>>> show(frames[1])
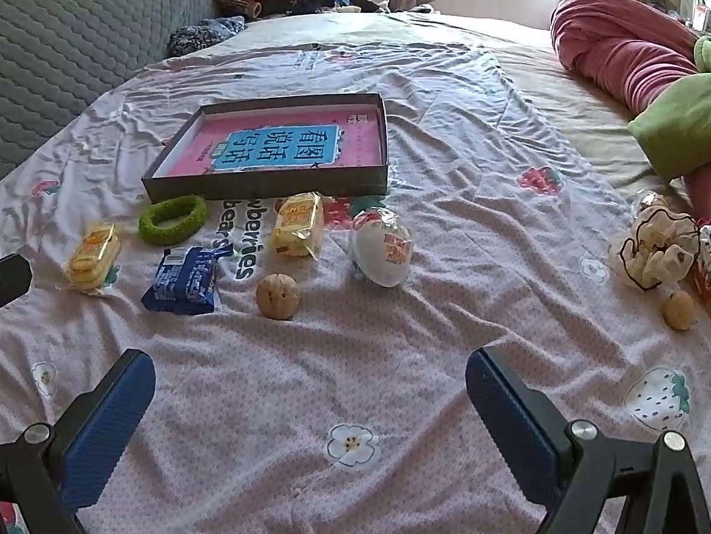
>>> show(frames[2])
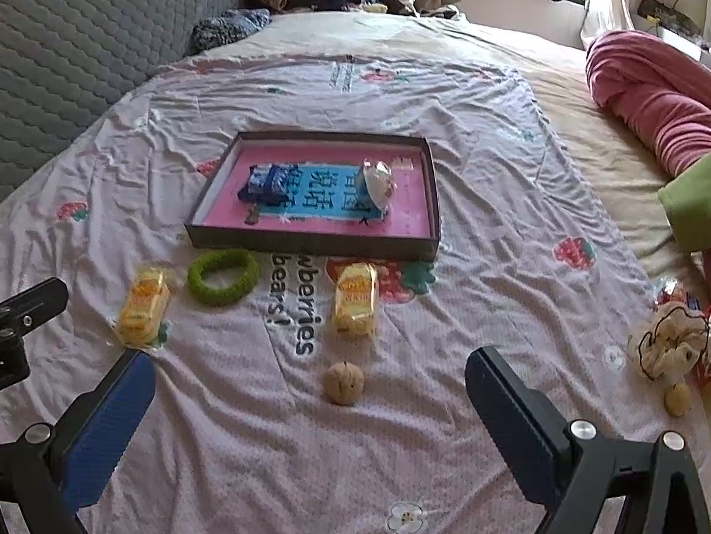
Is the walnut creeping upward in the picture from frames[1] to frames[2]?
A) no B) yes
A)
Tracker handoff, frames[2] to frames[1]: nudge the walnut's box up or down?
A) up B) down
A)
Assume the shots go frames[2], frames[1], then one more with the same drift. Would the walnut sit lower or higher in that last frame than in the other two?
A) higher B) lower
A)
